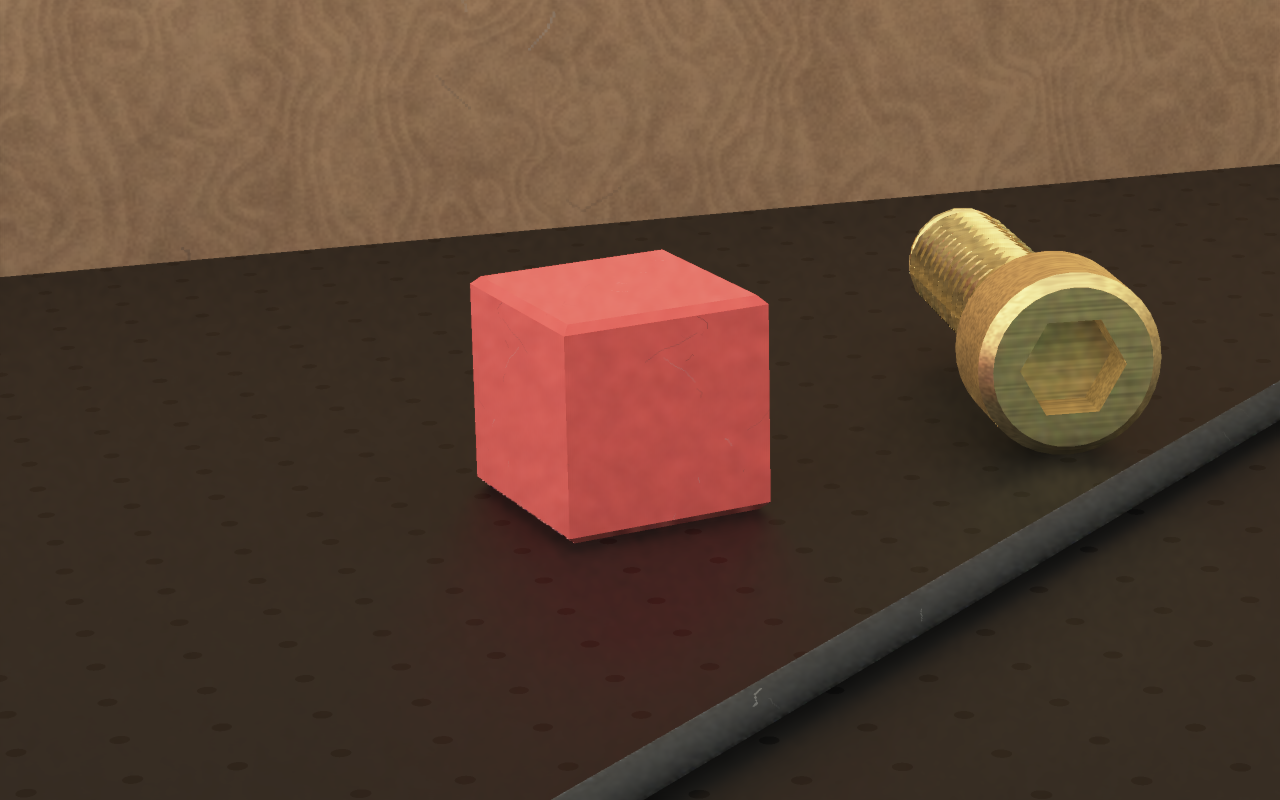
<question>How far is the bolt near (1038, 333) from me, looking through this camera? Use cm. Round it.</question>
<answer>approximately 54 centimeters</answer>
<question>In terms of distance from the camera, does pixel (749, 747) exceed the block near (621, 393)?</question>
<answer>no</answer>
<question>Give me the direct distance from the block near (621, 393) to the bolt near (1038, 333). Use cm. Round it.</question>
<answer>approximately 7 centimeters</answer>
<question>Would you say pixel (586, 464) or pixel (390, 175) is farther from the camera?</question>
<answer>pixel (390, 175)</answer>
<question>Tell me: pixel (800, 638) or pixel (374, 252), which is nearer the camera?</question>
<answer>pixel (800, 638)</answer>
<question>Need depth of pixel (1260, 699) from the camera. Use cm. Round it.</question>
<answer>approximately 44 centimeters</answer>
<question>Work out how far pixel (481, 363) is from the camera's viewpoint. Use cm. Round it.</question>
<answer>approximately 53 centimeters</answer>
